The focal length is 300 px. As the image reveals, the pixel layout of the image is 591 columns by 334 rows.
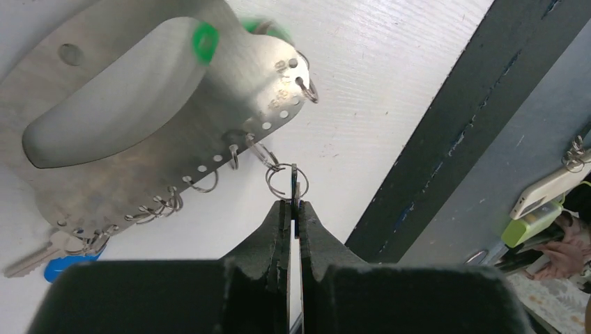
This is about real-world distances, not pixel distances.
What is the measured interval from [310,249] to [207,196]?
0.13m

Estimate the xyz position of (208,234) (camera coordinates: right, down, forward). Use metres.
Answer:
(-0.068, 0.048, 0.224)

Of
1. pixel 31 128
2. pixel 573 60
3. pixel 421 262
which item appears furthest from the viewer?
pixel 421 262

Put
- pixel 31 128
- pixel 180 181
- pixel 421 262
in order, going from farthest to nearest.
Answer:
1. pixel 421 262
2. pixel 180 181
3. pixel 31 128

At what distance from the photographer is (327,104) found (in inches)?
7.72

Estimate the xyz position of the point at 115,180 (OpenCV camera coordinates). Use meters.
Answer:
(-0.098, 0.006, 0.160)

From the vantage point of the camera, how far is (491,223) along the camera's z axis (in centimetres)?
50.9

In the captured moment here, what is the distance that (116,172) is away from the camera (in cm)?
15.8

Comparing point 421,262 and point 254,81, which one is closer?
point 254,81

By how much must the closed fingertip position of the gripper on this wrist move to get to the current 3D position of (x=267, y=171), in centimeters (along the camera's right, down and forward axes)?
(-2.0, -1.7, 6.0)

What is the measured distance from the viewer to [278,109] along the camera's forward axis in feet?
0.55

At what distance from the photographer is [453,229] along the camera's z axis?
44.8cm

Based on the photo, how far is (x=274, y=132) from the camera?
19.2 centimetres

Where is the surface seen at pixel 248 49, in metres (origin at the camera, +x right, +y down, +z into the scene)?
(-0.024, -0.057, 0.143)

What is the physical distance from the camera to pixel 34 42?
115mm

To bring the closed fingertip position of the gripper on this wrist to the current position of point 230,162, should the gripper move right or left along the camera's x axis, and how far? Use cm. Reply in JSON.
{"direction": "left", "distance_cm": 4.2}

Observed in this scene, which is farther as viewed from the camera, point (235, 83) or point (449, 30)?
point (449, 30)

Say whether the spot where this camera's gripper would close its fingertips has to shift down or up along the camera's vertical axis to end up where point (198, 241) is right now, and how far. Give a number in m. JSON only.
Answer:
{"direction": "down", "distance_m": 0.035}

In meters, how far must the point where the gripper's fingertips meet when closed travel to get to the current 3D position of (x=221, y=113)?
0.06

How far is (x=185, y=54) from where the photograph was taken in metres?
0.13

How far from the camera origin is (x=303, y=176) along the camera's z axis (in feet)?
0.75

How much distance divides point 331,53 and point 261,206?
0.393 ft

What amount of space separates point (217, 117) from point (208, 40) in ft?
0.12

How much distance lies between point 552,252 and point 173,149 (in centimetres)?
95.3

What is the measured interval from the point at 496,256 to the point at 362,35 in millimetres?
702

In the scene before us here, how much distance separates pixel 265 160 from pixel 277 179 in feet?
0.07
